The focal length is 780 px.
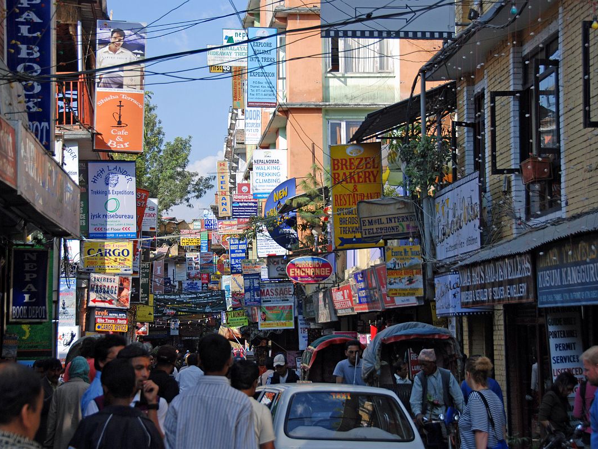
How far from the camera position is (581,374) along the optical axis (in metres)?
10.3

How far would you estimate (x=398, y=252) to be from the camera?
50.4 ft

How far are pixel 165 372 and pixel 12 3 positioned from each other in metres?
7.31

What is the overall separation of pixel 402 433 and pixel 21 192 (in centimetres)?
481

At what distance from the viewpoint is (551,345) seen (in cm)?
1061

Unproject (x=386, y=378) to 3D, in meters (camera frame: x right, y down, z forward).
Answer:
(1.47, 2.57, 13.04)

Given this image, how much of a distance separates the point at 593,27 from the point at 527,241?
2787mm

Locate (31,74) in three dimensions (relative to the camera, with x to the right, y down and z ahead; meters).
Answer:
(-3.97, -2.22, 11.42)

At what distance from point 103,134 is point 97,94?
999 mm

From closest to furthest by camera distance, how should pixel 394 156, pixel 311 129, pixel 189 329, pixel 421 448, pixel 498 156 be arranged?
1. pixel 421 448
2. pixel 498 156
3. pixel 394 156
4. pixel 311 129
5. pixel 189 329

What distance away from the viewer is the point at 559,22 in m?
11.5

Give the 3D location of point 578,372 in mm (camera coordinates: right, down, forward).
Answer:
(3697, 1964, 10334)

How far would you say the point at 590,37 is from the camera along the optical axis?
1040 centimetres

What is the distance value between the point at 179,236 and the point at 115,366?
38.0m

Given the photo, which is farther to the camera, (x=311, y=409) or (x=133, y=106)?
(x=133, y=106)

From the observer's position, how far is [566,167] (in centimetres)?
1126

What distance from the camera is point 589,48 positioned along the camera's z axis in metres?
10.1

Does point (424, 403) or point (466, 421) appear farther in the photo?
point (424, 403)

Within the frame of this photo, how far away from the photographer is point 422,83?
15.4 m

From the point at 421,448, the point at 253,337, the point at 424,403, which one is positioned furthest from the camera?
the point at 253,337

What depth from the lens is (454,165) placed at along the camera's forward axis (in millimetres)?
16210

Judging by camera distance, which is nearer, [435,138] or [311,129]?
[435,138]

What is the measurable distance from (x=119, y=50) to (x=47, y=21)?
267 inches
